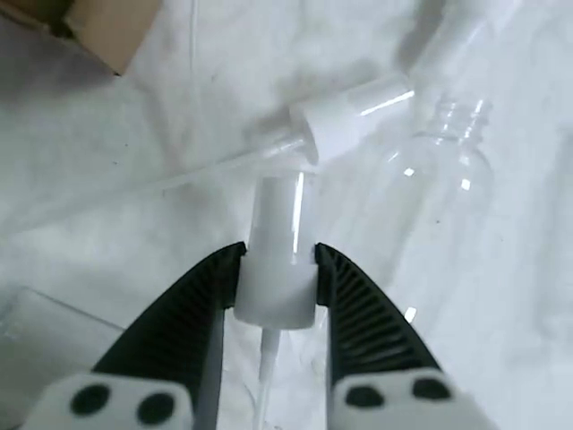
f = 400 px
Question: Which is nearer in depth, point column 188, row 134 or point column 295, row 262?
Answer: point column 295, row 262

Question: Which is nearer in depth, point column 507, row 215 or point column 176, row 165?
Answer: point column 176, row 165

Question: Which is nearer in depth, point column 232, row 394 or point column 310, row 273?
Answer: point column 310, row 273

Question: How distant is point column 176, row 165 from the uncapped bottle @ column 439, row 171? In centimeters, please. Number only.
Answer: 11

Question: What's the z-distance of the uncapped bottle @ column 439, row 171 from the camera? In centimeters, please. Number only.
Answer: 18

